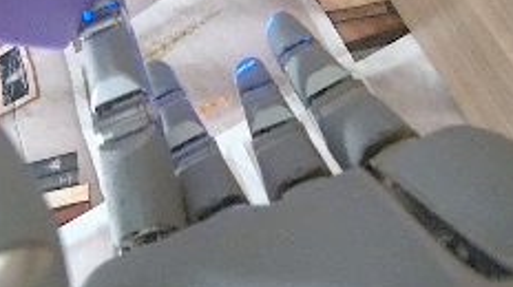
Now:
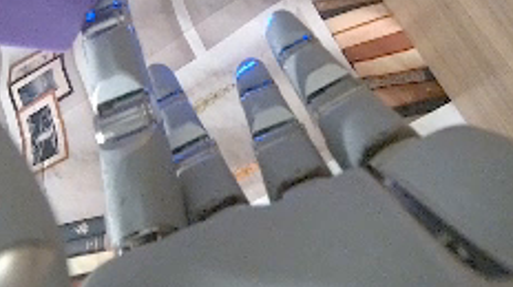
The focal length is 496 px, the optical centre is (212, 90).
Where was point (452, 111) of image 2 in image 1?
[411, 42]
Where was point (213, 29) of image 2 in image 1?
out of view
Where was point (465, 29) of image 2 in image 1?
out of view
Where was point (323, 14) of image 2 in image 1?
out of view
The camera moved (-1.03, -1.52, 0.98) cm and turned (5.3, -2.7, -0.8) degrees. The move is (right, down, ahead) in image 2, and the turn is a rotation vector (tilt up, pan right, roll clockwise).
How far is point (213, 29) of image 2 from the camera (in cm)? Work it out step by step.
Match in image 1: out of view, so can't triangulate
Depth by eye ~ 66.5 cm
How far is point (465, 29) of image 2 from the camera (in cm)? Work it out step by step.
Match in image 1: out of view, so can't triangulate
Depth by eye ~ 39.1 cm
